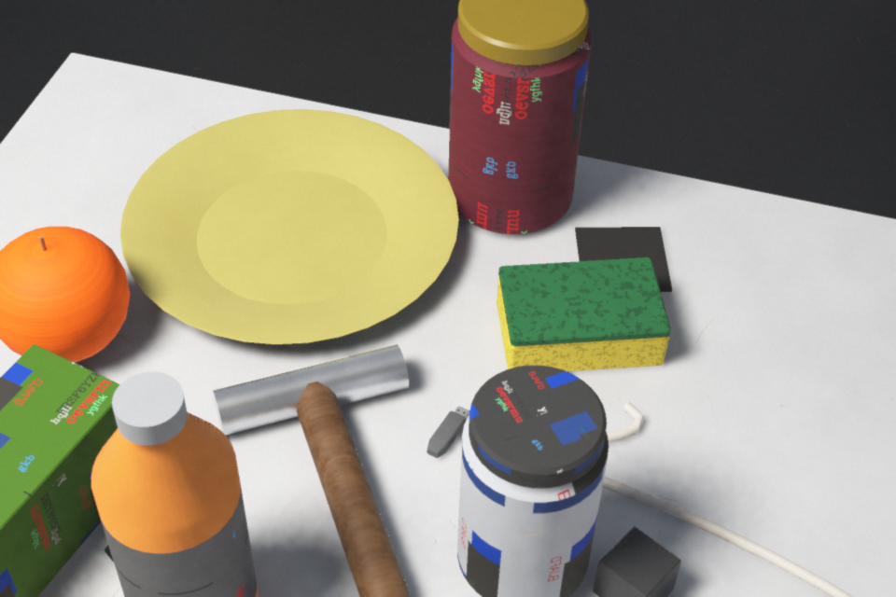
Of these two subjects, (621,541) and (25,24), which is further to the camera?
(25,24)

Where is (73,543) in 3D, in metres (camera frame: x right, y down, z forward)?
(-0.198, 0.130, 0.719)

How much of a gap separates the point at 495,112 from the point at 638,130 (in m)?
1.442

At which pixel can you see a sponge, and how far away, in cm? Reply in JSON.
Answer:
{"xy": [582, 314], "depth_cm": 80.3}

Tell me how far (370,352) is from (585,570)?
181mm

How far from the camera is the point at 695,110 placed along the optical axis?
2256 millimetres

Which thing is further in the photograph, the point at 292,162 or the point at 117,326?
the point at 292,162

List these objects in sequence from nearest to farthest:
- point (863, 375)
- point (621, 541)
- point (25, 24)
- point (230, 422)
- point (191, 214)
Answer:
point (621, 541), point (230, 422), point (863, 375), point (191, 214), point (25, 24)

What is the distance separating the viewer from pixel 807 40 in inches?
94.19

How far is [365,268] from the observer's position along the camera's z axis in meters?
0.866

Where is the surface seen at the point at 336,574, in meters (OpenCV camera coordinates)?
(-0.059, 0.146, 0.720)

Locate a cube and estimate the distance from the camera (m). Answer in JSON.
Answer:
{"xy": [637, 568], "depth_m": 0.691}

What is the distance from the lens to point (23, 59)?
7.590 ft

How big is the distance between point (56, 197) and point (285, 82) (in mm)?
1406

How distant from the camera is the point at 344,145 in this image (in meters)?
0.933

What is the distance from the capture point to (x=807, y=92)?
229.4 centimetres

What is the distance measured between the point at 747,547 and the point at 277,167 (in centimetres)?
40.6

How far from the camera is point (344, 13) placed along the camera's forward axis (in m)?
2.420

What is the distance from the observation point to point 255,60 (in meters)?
2.324
